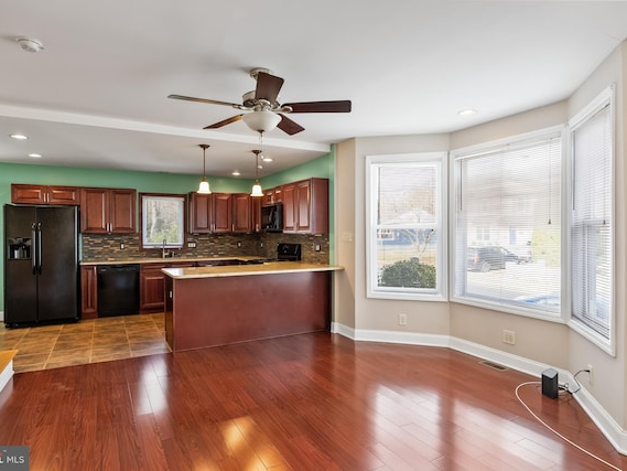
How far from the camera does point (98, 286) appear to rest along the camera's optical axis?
578 cm

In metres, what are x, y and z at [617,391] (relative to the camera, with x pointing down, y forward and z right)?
(0.97, 2.39, 1.90)

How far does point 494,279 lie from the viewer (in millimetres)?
3885

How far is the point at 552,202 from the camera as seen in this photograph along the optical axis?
3.38 meters

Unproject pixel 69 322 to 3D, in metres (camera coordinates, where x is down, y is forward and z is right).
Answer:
(1.29, 5.48, -3.62)

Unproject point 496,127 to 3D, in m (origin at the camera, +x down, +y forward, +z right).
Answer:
(-1.09, 3.81, 1.84)

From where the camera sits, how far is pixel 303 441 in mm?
2333

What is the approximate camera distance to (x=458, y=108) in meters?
3.48

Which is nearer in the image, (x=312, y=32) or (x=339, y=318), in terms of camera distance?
(x=312, y=32)

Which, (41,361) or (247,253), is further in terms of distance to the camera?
(247,253)

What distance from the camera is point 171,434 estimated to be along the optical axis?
240 cm

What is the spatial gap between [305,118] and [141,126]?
5.56 feet

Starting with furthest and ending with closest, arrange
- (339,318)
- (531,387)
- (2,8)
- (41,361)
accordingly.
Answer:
(339,318) > (41,361) > (531,387) > (2,8)

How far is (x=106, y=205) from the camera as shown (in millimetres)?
6073

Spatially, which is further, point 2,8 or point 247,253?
point 247,253

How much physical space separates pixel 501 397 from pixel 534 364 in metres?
0.72

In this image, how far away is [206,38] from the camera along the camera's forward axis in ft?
7.20

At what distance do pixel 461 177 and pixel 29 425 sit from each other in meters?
4.38

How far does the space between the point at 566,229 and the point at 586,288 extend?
527 millimetres

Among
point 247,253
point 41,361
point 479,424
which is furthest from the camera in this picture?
point 247,253

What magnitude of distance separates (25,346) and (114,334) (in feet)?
3.01

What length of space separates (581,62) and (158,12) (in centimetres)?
268

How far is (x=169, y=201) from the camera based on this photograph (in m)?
6.79
